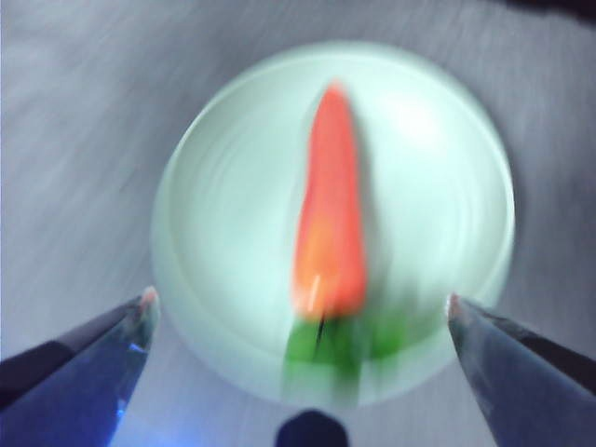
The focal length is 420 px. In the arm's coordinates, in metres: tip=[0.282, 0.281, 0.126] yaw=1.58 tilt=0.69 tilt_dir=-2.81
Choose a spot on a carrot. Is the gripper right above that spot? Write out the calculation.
Carrot: at (331, 214)
Where the gripper would land: (343, 317)
Error right in the picture ≈ -0.006 m
Error up in the picture ≈ 0.055 m
Picture right, in the arm's axes = (cos(yaw), sin(yaw)) = (cos(1.58), sin(1.58)) = (-0.009, 1.000)
Picture up, in the arm's axes = (-sin(yaw), cos(yaw)) = (-1.000, -0.009)
Move = error right * picture right + error up * picture up = -0.006 * (-0.009, 1.000) + 0.055 * (-1.000, -0.009) = (-0.055, -0.006) m
Goal = tip + move = (0.282, 0.281) + (-0.055, -0.006) = (0.227, 0.275) m
Distance to move = sqrt((-0.055)^2 + (-0.006)^2) = 0.055 m
Lined up (within 0.02 m)? 0.055 >= 0.02, so no
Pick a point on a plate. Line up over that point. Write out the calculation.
Plate: at (223, 186)
Where the gripper would land: (343, 317)
Error right in the picture ≈ -0.085 m
Error up in the picture ≈ 0.087 m
Picture right, in the arm's axes = (cos(yaw), sin(yaw)) = (cos(1.58), sin(1.58)) = (-0.009, 1.000)
Picture up, in the arm's axes = (-sin(yaw), cos(yaw)) = (-1.000, -0.009)
Move = error right * picture right + error up * picture up = -0.085 * (-0.009, 1.000) + 0.087 * (-1.000, -0.009) = (-0.086, -0.086) m
Goal = tip + move = (0.282, 0.281) + (-0.086, -0.086) = (0.196, 0.195) m
Distance to move = sqrt((-0.086)^2 + (-0.086)^2) = 0.122 m
Lined up before the move (within 0.02 m)? 0.122 >= 0.02, so no
